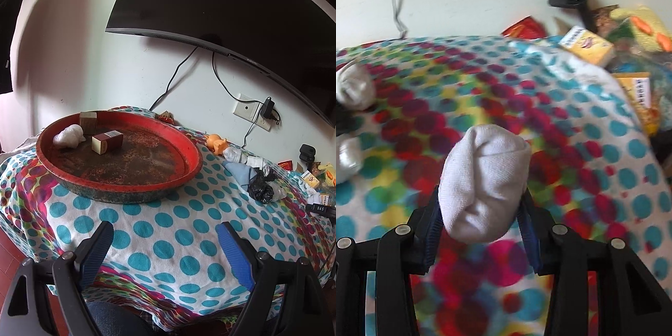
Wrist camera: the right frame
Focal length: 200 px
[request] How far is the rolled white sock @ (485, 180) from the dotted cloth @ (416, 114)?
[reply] 6.1 in.
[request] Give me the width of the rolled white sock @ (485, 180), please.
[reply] 1.5 in.
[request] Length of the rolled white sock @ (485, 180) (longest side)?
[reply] 2.2 in.
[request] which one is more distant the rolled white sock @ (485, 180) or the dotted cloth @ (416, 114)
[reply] The dotted cloth.
